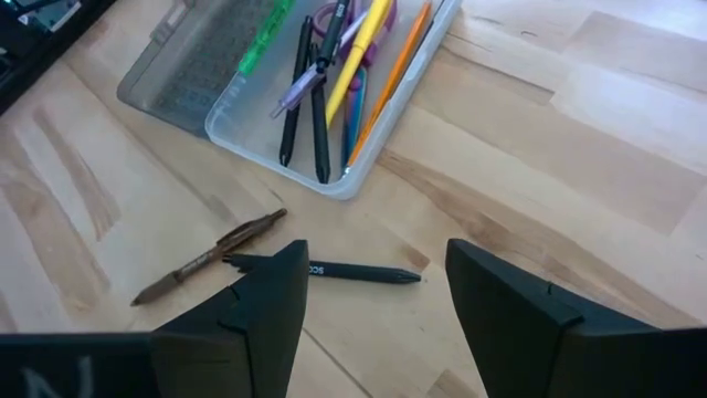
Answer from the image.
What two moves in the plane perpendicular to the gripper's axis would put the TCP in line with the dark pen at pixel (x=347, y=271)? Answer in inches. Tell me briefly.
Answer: It's 0.5 in to the left and 2.8 in down.
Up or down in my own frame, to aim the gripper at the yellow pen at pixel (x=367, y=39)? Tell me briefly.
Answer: It's up in the gripper's frame.
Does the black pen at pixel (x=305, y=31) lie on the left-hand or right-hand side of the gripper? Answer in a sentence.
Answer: Aligning the TCP with the black pen at pixel (x=305, y=31) requires a shift to the left.
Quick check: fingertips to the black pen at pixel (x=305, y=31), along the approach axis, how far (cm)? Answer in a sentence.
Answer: For the fingertips to be even with the black pen at pixel (x=305, y=31), the arm must advance 25.2 cm.
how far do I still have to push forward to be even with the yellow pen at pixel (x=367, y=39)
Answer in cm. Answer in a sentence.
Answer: The gripper's remaining advance to be level with the yellow pen at pixel (x=367, y=39) is 20.8 cm.
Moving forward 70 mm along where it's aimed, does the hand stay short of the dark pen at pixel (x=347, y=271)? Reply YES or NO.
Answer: YES
